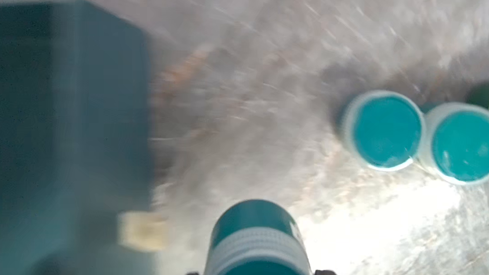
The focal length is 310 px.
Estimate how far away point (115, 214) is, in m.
0.141
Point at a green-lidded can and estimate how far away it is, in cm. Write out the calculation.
Pixel: (382, 127)
Opposite edges: (367, 165), (394, 92)
Apparent size = sqrt((394 - 367)^2 + (165 - 92)^2) = 78 px
Actual size: about 3.3 cm
Distance from the camera = focal length * actual size / apparent size = 310 * 3.3 / 78 = 13.1 cm
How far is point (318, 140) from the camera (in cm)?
16.9
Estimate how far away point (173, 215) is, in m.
0.179
